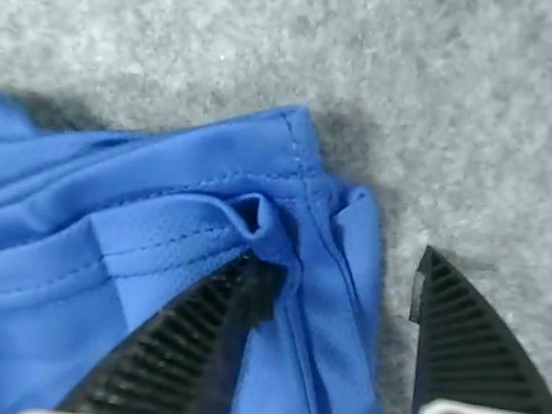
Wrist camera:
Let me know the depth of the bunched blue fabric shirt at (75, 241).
4.8 in
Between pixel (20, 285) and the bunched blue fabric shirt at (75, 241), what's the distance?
0.7 in
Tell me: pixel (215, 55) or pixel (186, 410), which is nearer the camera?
pixel (186, 410)
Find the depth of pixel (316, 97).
4.2 in
